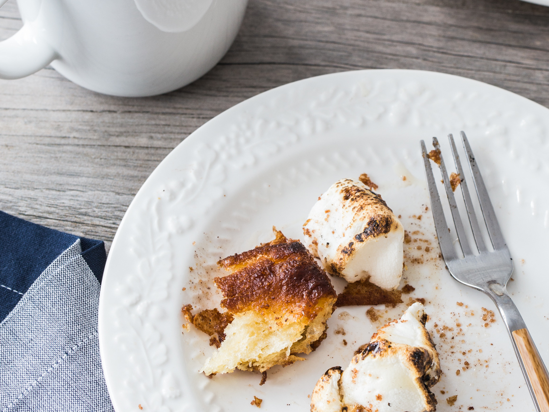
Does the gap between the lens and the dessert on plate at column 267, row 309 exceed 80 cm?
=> no
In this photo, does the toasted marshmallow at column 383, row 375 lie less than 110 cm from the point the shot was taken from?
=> yes
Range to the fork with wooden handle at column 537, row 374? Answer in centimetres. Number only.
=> 48.1
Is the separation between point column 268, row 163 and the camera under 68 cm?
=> yes
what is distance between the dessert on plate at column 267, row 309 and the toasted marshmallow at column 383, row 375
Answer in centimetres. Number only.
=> 5.3
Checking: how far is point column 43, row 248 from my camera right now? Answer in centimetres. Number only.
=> 52.4
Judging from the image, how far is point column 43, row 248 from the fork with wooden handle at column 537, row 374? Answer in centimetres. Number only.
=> 20.5
